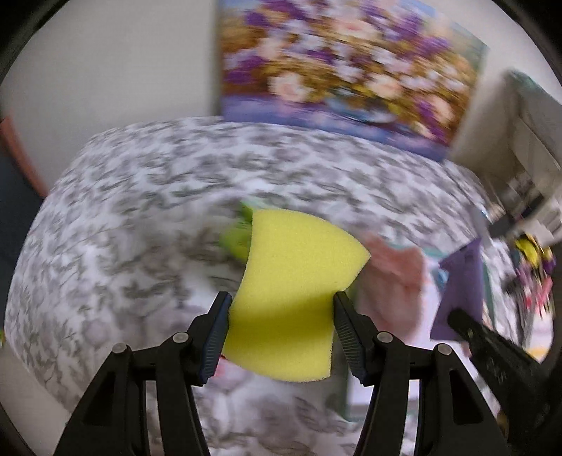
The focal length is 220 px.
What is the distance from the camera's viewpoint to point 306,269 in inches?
4.60

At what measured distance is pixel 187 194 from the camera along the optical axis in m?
0.332

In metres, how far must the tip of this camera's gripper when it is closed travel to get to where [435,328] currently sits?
0.148

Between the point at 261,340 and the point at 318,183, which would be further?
the point at 318,183

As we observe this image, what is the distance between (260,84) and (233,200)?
0.279 metres

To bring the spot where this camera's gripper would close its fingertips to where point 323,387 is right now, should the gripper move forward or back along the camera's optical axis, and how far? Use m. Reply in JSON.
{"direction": "forward", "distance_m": 0.078}

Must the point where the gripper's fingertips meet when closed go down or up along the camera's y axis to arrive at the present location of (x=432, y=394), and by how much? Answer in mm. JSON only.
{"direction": "down", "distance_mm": 19}

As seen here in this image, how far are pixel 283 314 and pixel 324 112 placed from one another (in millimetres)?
456

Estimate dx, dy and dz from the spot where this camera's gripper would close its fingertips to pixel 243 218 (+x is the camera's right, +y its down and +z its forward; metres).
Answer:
(-0.050, -0.066, 0.165)

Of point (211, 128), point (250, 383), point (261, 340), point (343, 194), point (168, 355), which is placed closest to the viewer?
point (168, 355)

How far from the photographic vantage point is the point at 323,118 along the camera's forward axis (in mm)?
425

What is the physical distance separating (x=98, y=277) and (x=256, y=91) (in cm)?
47.2

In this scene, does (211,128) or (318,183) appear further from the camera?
(211,128)

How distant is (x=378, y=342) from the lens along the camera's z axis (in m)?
0.072

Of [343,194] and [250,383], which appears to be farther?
[343,194]

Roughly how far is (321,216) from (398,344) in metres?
0.269

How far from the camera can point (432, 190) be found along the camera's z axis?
385 millimetres

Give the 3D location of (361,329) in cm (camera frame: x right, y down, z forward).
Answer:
(3.5, 3.8, 8.3)

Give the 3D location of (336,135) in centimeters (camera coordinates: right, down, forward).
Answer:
(12.9, -24.1, 44.2)

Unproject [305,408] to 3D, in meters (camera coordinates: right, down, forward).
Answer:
(0.029, 0.195, 0.195)

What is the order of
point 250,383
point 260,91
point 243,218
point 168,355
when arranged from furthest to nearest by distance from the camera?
1. point 260,91
2. point 243,218
3. point 250,383
4. point 168,355

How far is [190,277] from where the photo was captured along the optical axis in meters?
0.266

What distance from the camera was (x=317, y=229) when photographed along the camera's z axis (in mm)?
122

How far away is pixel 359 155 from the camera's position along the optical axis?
0.412 meters

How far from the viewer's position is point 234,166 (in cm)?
37.0

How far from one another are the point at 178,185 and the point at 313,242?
1.029 ft

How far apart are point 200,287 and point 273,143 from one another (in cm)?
31.2
